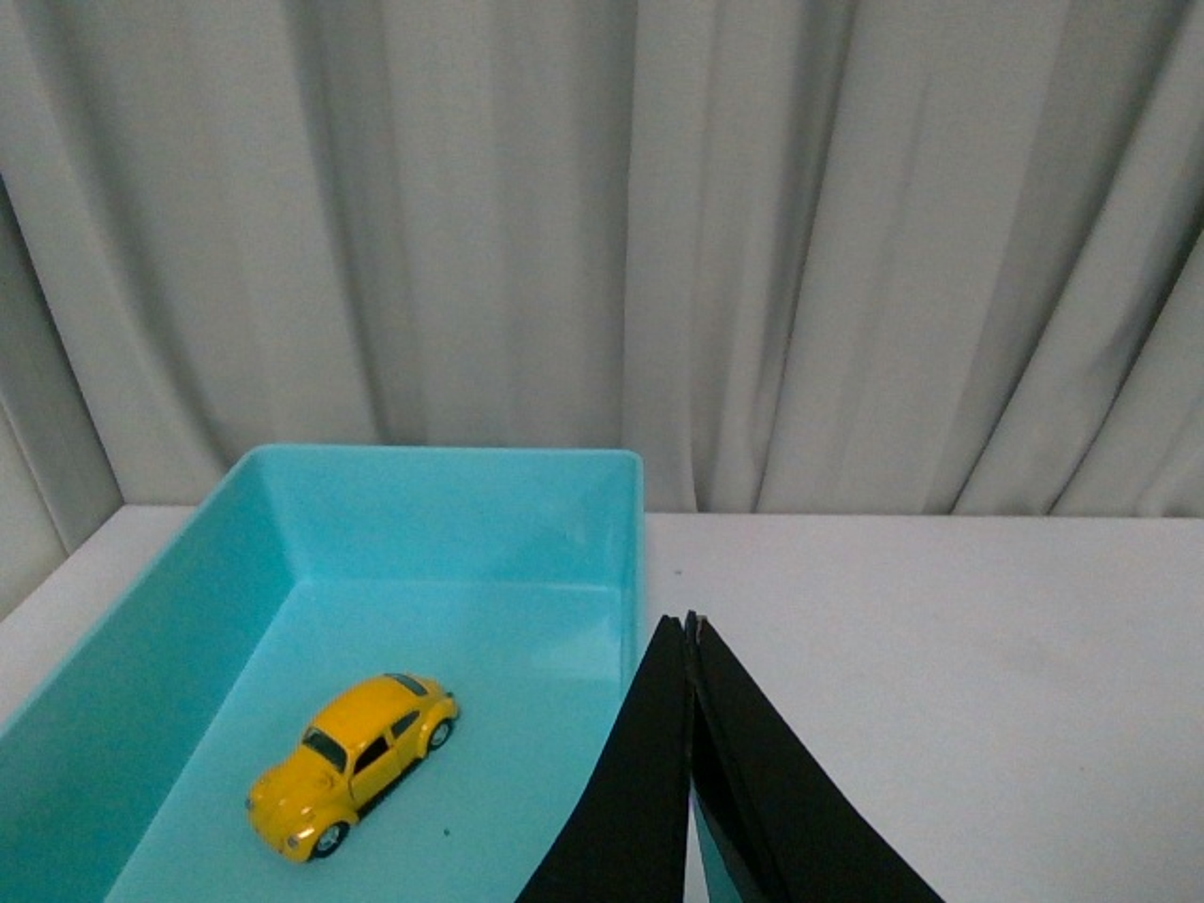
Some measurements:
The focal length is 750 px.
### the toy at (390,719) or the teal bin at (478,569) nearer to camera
the toy

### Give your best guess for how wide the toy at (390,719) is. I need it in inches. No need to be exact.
2 in

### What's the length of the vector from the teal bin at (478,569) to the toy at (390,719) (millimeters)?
146 mm

